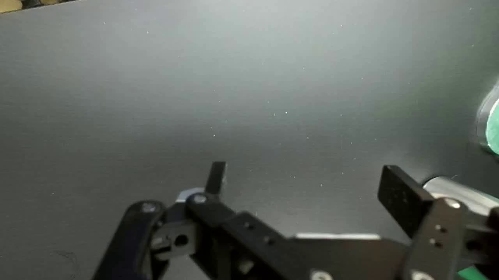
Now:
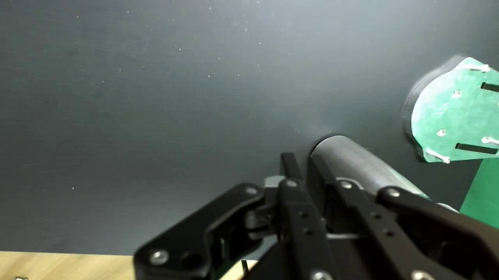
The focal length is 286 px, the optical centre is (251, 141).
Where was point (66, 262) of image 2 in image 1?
out of view
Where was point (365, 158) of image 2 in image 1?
[482, 203]
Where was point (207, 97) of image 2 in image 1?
[326, 199]
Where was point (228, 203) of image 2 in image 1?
on the gripper
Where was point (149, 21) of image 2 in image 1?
[269, 169]
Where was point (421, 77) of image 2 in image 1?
[481, 103]
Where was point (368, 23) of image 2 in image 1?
[427, 86]
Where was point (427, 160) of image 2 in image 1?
out of view
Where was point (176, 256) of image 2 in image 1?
on the gripper
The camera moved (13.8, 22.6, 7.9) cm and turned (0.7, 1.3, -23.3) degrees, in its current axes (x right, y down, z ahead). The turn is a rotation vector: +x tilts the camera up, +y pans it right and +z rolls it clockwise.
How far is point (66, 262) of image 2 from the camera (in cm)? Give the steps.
In image 1: out of view, so can't triangulate
Estimated depth ≈ 136.5 cm
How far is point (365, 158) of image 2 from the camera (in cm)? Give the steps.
In image 1: (482, 203)
Lens distortion: small
Without the rotation = (482, 203) rotated by (-0.7, -1.3, 23.3) degrees = (429, 290)
Disparity in y = 290 − 158 = 132 px
Pixels from centre = 290 − 141 = 149 px
Depth = (focal length × move down − pixels from centre × move ahead) ÷ disparity = (286 × 22.6 − 149 × 7.9) ÷ 132 = (6463.6 − 1177.1) ÷ 132 = 5286.5 ÷ 132 = 40.0 cm
